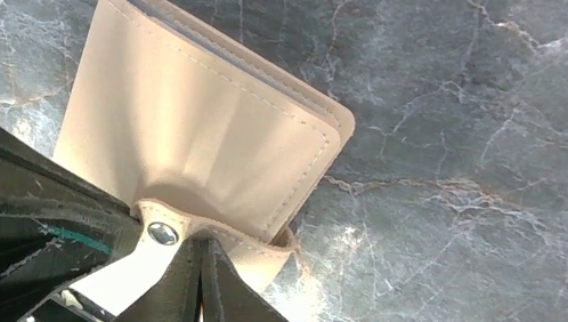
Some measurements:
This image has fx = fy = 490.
Q: the depth at the spot at column 145, row 126? Answer in a sentence.
A: The photo places the spot at column 145, row 126 at a depth of 13.6 centimeters.
Q: Compare the depth of the spot at column 181, row 244 and the spot at column 21, row 225; which is closer to the camera? Answer in a sentence.
A: When the spot at column 181, row 244 and the spot at column 21, row 225 are compared by distance to the camera, the closer is the spot at column 21, row 225.
Q: Compute the depth of the spot at column 366, row 78 in camera coordinates. Answer in a sentence.
A: The estimated depth of the spot at column 366, row 78 from the camera is 13.4 centimeters.
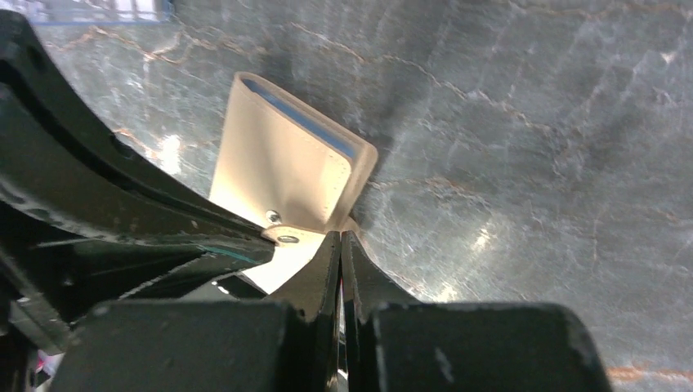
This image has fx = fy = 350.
Q: the depth at the spot at column 673, row 229? Answer in a sentence.
A: The photo places the spot at column 673, row 229 at a depth of 12.1 centimeters.
Q: Compare the depth of the spot at column 324, row 262 and the spot at column 296, row 85; which is closer to the camera? Answer in a sentence.
A: When the spot at column 324, row 262 and the spot at column 296, row 85 are compared by distance to the camera, the closer is the spot at column 324, row 262.
Q: Compute the depth of the spot at column 47, row 196 in camera coordinates. Answer in a sentence.
A: The estimated depth of the spot at column 47, row 196 from the camera is 7.3 centimeters.
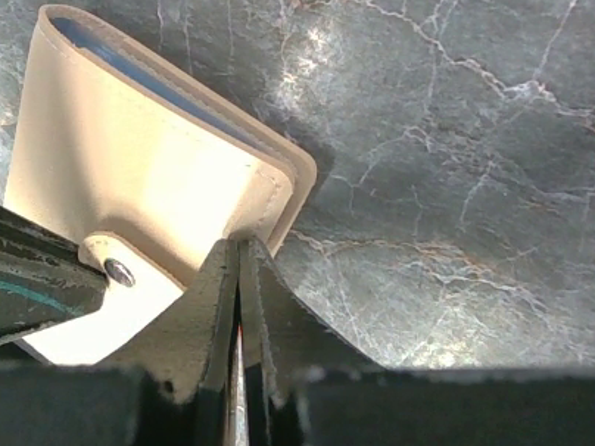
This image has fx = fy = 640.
Q: the depth at the spot at column 84, row 189? Answer in a sentence.
A: The photo places the spot at column 84, row 189 at a depth of 15.7 centimeters.
Q: Compare the depth of the spot at column 64, row 315 and the spot at column 274, row 52; which is closer to the camera? Answer in a sentence.
A: When the spot at column 64, row 315 and the spot at column 274, row 52 are compared by distance to the camera, the closer is the spot at column 274, row 52.
Q: Compute the depth of the spot at column 161, row 317 in camera coordinates. Answer in a sentence.
A: The estimated depth of the spot at column 161, row 317 from the camera is 9.6 centimeters.
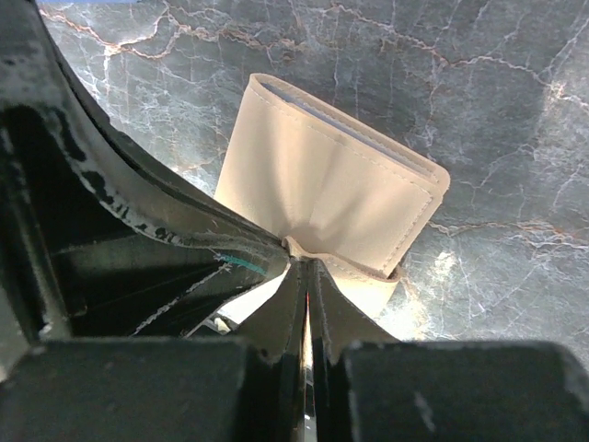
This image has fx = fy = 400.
Q: the depth at the spot at column 252, row 216? Answer in a sentence.
A: The photo places the spot at column 252, row 216 at a depth of 15.8 centimeters.
Q: Compare the depth of the spot at column 303, row 137 and the spot at column 28, row 278; which is closer to the camera? Answer in a sentence.
A: When the spot at column 303, row 137 and the spot at column 28, row 278 are compared by distance to the camera, the closer is the spot at column 28, row 278.
Q: Compute the depth of the spot at column 587, row 337 in camera coordinates. Answer in a sentence.
A: The estimated depth of the spot at column 587, row 337 from the camera is 13.5 centimeters.
